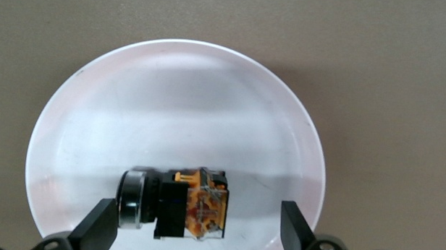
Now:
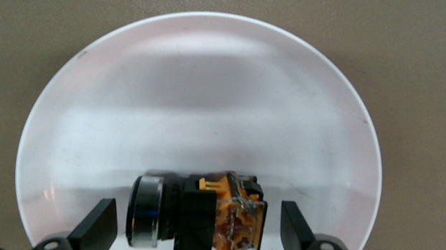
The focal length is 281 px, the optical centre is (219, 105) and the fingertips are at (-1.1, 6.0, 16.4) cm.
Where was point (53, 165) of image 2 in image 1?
[55, 163]
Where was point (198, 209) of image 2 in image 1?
[173, 196]
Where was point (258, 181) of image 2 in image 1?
[225, 175]
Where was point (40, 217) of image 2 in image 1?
[45, 206]
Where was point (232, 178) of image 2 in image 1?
[203, 172]
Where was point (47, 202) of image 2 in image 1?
[50, 195]
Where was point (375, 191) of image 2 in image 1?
[320, 183]
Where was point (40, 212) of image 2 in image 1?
[45, 202]
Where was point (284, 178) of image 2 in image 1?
[248, 172]
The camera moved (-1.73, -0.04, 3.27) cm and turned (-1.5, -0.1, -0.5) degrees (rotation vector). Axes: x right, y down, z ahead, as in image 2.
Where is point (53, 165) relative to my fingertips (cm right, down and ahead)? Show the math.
Same point in image 1: (55, 163)
Lens distortion: small
With the camera's turn undone = (55, 163) rotated by (1.5, 0.1, 0.5) degrees = (56, 154)
Parallax in y = 154 − 165 = -11 px
Pixels from centre = 154 − 105 = 49 px
Depth = (focal length × move down − pixels from centre × move ahead) / parallax = (281 × (-0.04) − 49 × 3.27) / (-11) = (-11.24 − 160.23) / (-11) = -171.47 / (-11) = 15.6 cm
Right of the camera ≈ -9.4 cm
Down from the camera ≈ 3.4 cm
Offset = (right, down, depth) − fingertips = (-9.4, 3.4, 15.6) − (-1.1, 6.0, 16.4) = (-8.3, -2.6, -0.8) cm
Would closing now pinch that exact spot? no
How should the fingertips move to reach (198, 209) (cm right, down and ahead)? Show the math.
Same point in image 1: (173, 196)
Lens distortion: small
With the camera's turn undone = (173, 196) rotated by (1.5, 0.1, 0.5) degrees = (173, 188)
Parallax in x = 173 − 198 = -25 px
Pixels from centre = 173 − 219 = -46 px
Depth = (focal length × move right − pixels from centre × move ahead) / parallax = (281 × (-1.73) − (-46) × 3.27) / (-25) = (-486.13 − (-150.42)) / (-25) = -335.71 / (-25) = 13.4 cm
Right of the camera = (x − centre x) × depth / focal length = (198 − 219) × 13.4 / 281 = -1.0 cm
Down from the camera = (y − centre y) × depth / focal length = (209 − 105) × 13.4 / 281 = 5.0 cm
Offset = (right, down, depth) − fingertips = (-1.0, 5.0, 13.4) − (-1.1, 6.0, 16.4) = (0.1, -1.0, -3.0) cm
Would closing now pinch that exact spot? maybe
